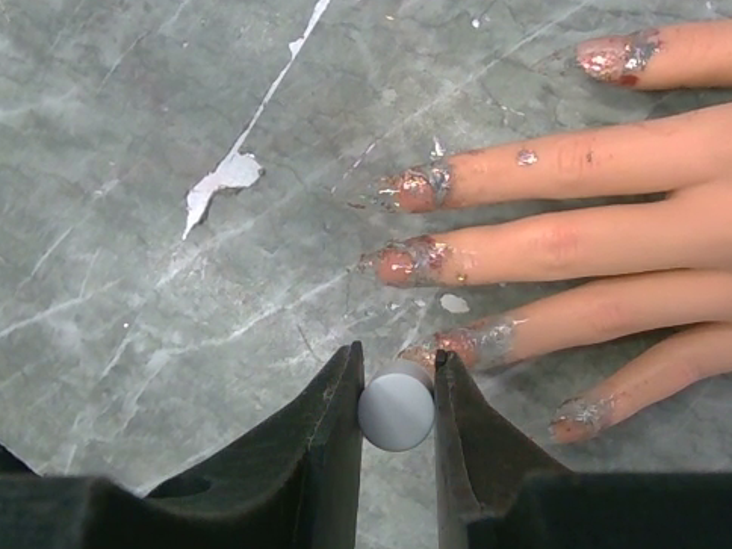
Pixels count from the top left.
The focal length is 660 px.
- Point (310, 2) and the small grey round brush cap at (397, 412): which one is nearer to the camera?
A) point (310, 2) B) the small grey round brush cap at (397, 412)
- B
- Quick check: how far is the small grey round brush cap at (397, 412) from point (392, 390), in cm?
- 0.5 cm
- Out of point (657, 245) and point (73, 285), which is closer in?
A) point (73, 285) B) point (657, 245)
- B
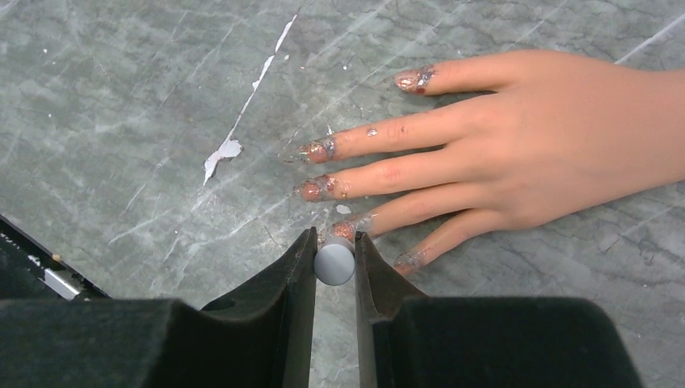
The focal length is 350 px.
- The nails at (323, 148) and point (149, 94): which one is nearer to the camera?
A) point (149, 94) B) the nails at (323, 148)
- B
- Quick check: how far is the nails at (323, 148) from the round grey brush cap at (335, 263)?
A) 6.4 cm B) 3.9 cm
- A
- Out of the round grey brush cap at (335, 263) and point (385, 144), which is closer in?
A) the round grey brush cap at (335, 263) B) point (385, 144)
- A
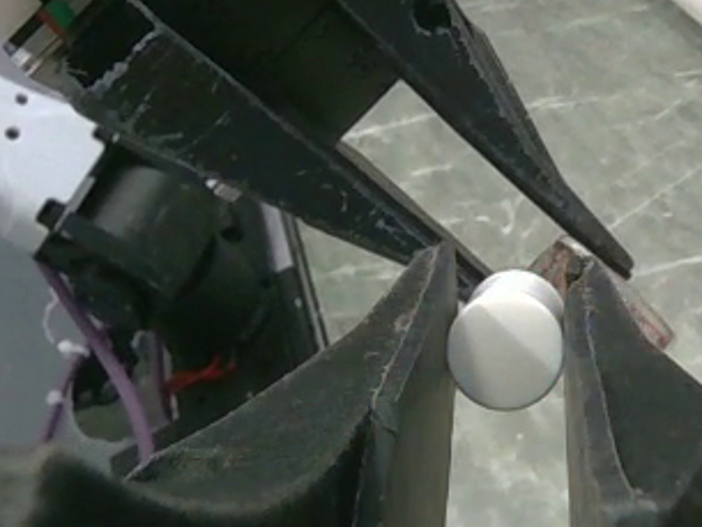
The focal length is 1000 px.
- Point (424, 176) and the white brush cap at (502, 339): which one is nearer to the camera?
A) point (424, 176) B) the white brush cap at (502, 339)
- B
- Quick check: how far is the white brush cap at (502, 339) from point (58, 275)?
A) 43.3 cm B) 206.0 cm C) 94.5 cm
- A
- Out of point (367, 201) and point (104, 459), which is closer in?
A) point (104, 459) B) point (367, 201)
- B
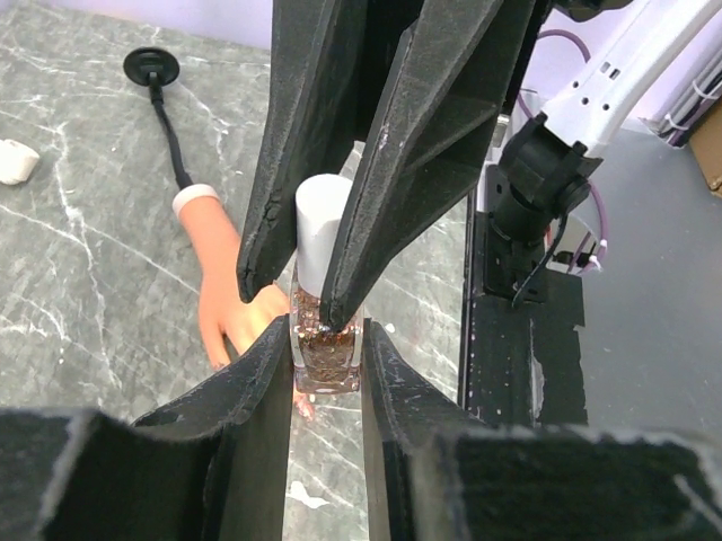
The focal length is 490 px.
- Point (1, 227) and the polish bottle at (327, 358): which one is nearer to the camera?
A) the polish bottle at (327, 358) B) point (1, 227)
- A
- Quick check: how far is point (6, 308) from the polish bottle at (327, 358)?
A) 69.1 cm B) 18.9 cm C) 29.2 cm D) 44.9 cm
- D
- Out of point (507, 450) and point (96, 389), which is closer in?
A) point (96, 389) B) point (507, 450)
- B
